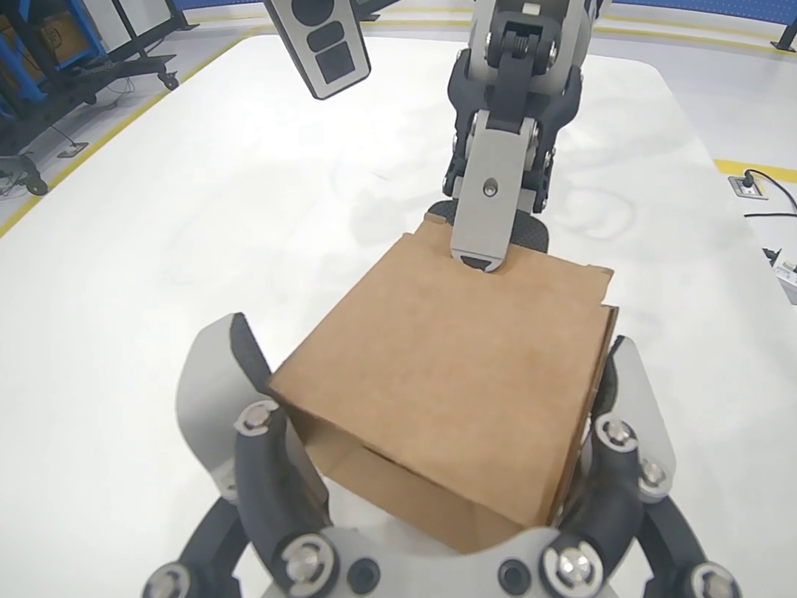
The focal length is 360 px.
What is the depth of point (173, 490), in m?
0.15
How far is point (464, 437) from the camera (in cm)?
9.2
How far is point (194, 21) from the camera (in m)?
2.60
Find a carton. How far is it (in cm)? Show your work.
Pixel: (450, 369)
Endpoints: (305, 340), (584, 426)
Span in the image = sqrt((584 - 305)^2 + (426 - 340)^2) = 292 px
Real span ≈ 8.4 cm
Depth = focal length * real span / span in the image = 360 * 8.4 / 292 = 10.4 cm
